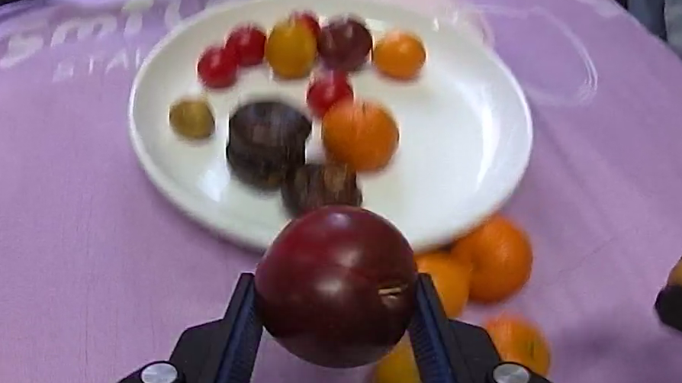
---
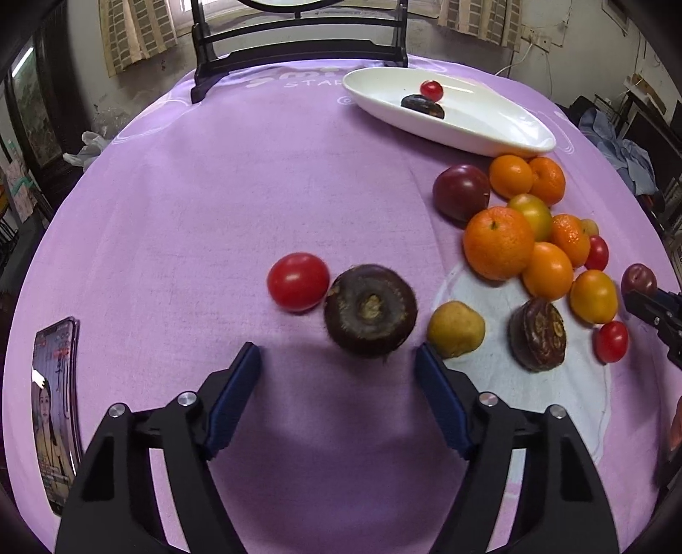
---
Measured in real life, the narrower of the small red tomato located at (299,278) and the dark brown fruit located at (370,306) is the small red tomato.
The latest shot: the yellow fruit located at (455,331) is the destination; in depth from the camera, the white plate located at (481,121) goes closer
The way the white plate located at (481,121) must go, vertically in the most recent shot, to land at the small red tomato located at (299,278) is down.
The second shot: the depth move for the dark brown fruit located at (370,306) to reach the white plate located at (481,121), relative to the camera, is farther
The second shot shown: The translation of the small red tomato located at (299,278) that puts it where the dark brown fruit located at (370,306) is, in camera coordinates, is 31 mm right, 12 mm down and 3 mm back.
